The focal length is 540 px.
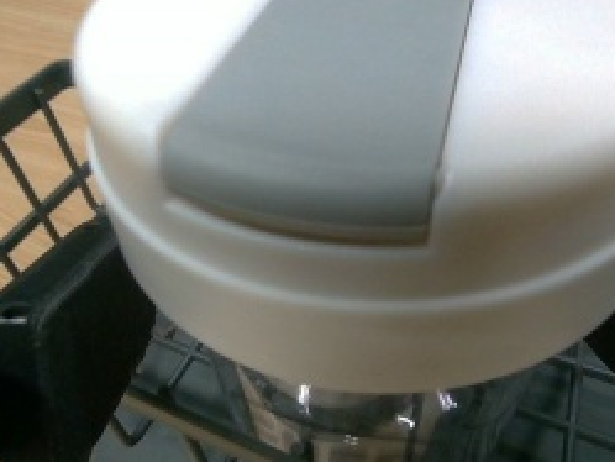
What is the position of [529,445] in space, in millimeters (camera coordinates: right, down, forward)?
(72, 69, 174)

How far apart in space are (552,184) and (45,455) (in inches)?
2.56

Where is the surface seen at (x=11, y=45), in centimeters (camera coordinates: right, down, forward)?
(-22.8, -14.3, 40.8)

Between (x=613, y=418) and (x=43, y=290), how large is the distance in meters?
0.186

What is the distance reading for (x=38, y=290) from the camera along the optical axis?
67mm

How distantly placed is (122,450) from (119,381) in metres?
0.121

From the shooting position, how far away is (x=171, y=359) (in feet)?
0.689

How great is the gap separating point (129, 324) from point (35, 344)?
21 mm

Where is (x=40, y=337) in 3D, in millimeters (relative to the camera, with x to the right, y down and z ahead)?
(-31, 12, 62)

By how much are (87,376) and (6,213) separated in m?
0.244

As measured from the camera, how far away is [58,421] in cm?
6.6

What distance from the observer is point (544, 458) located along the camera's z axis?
0.171m

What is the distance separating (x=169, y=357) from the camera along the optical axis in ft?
0.690

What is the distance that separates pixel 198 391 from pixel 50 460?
13.7cm

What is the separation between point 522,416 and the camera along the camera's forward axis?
0.178 metres

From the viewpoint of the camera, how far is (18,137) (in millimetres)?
325

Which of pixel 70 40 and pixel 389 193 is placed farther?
pixel 70 40

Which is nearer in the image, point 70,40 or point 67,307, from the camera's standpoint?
point 67,307

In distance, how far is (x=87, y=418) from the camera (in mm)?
73

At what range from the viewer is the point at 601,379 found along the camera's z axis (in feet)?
0.621
